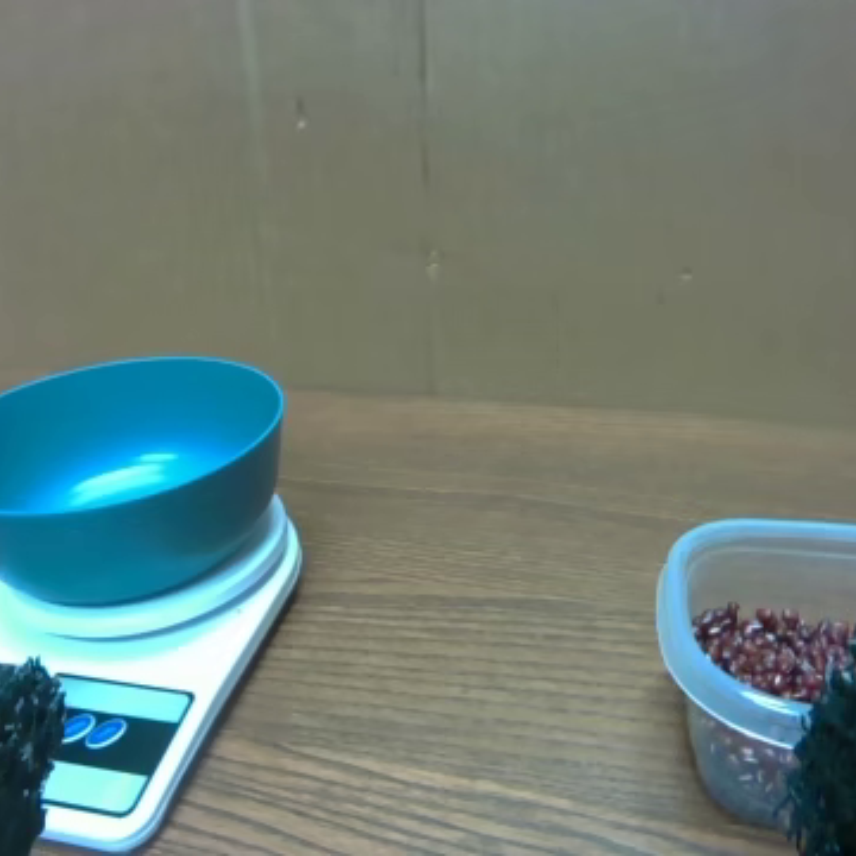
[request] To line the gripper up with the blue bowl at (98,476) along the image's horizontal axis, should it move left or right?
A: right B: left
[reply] B
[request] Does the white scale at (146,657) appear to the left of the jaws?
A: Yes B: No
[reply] A
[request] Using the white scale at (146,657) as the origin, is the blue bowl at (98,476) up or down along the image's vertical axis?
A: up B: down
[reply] A
